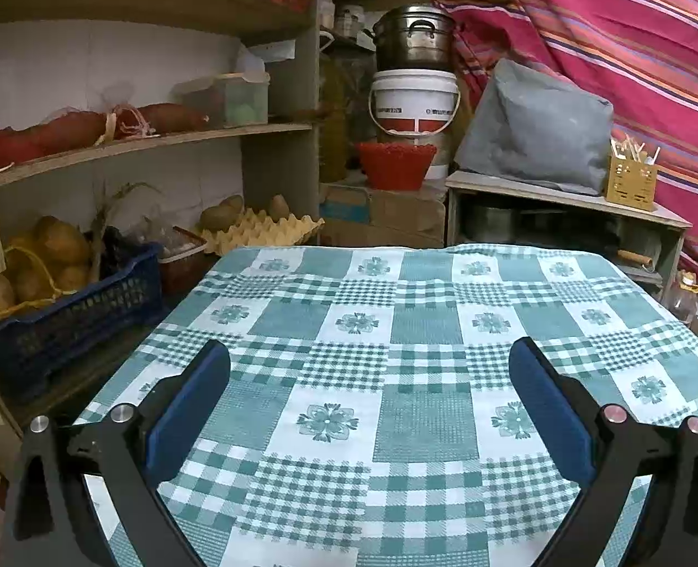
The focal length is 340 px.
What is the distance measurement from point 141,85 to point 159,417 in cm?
79.0

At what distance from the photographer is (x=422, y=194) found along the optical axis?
2.856 feet

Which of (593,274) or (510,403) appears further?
(593,274)

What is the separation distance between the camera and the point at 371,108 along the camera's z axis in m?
1.075

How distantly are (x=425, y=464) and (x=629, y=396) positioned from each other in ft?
0.718

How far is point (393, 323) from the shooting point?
399 millimetres

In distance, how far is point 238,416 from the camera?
267 millimetres

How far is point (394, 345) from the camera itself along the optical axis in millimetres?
358

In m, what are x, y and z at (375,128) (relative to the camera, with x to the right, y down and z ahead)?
(0.088, -0.524, 1.075)

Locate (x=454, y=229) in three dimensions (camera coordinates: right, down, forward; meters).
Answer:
(0.302, -0.150, 0.933)

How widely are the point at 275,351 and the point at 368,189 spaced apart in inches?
25.04

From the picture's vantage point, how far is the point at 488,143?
96.3 centimetres

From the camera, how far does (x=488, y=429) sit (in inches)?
9.65

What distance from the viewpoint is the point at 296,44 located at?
742 millimetres

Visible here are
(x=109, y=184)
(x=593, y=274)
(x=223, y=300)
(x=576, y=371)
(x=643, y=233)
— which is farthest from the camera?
(x=643, y=233)

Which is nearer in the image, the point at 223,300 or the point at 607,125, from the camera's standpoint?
the point at 223,300

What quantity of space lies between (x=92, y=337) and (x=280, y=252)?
35.3cm

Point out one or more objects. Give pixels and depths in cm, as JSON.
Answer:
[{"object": "red basket", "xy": [395, 164], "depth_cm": 87.7}, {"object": "white bucket", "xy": [414, 103], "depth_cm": 96.0}, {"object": "green-and-white checked cloth", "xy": [368, 338], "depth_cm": 37.3}]
